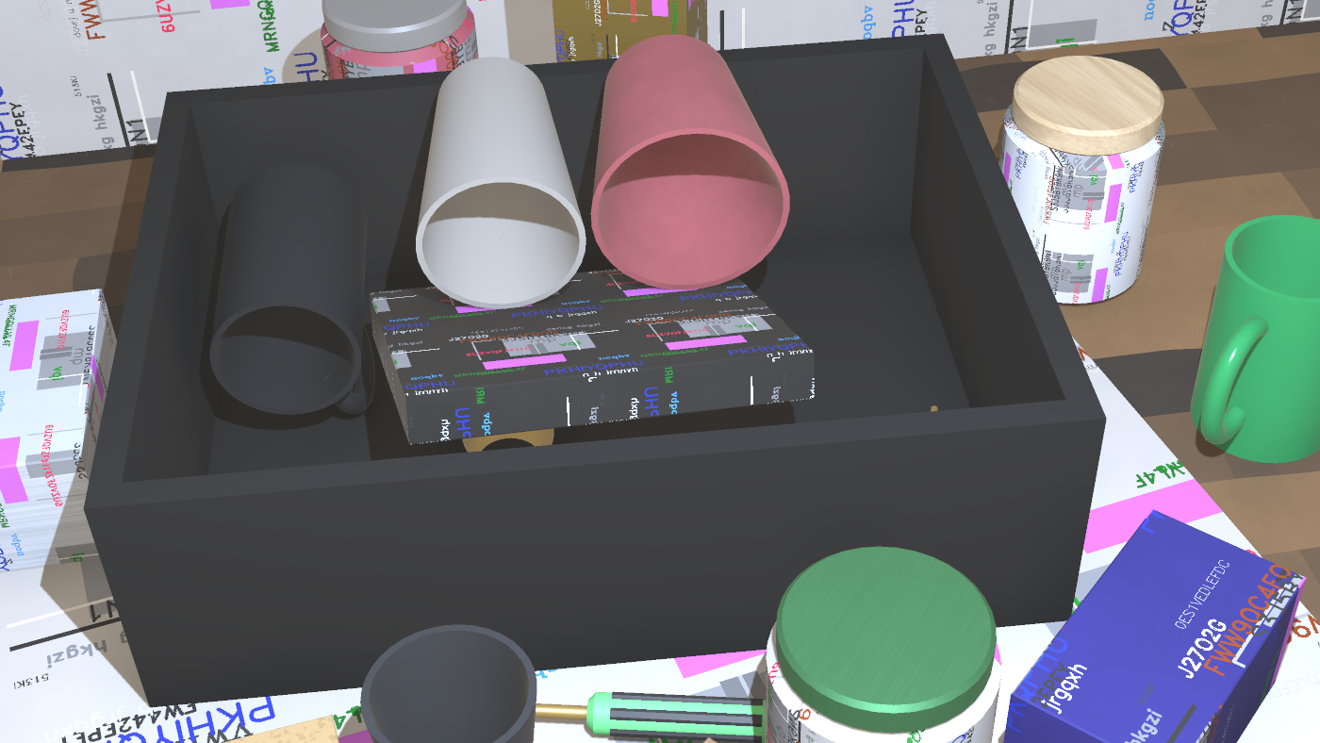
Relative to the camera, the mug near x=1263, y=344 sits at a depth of eighty-three centimetres.
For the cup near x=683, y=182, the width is nine centimetres.
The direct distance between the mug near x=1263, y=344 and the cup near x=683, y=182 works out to twenty-nine centimetres.
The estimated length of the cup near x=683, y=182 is twelve centimetres.
